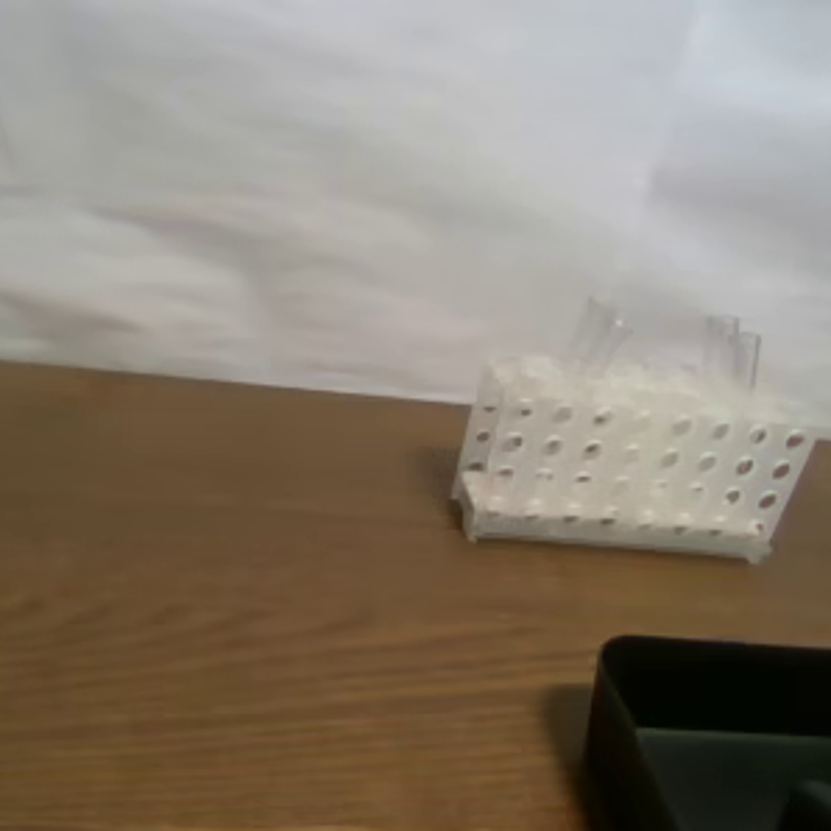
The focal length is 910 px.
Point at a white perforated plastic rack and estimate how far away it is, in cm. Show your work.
Pixel: (626, 458)
Opposite edges: (464, 445), (800, 472)
Size in the image = sqrt((800 - 464)^2 + (472 - 445)^2) = 337 px
Actual size: about 18.5 cm
Depth = focal length * actual size / size in the image = 910 * 18.5 / 337 = 50.0 cm
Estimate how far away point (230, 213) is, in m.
0.58
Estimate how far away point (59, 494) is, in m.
0.48
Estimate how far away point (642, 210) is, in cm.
60.1
